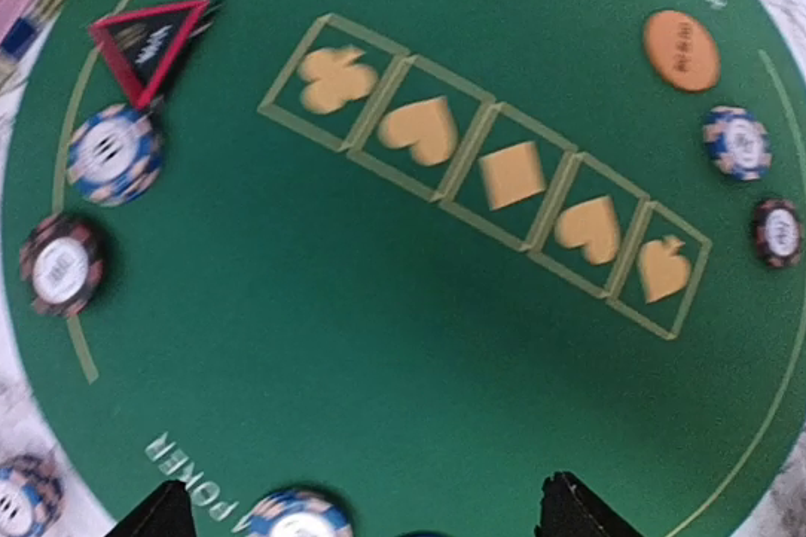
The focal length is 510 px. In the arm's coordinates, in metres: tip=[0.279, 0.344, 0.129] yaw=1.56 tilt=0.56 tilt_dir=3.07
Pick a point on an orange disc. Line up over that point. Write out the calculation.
Orange disc: pixel (678, 49)
Where the gripper would land: (355, 403)
Gap right in the image ≈ 0.179 m
Gap up in the image ≈ 0.175 m
Image right, in the arm's axes = (cos(yaw), sin(yaw)) = (cos(1.56), sin(1.56)) = (0.011, 1.000)
Image up, in the arm's axes = (-sin(yaw), cos(yaw)) = (-1.000, 0.011)
Move = gap right * image right + gap up * image up = 0.179 * (0.011, 1.000) + 0.175 * (-1.000, 0.011) = (-0.173, 0.181) m
New position = tip + move = (0.279, 0.344) + (-0.173, 0.181) = (0.106, 0.525) m
Length of the move = sqrt((-0.173)^2 + 0.181^2) = 0.250 m
Lined up already (within 0.02 m)? 0.250 >= 0.02, so no
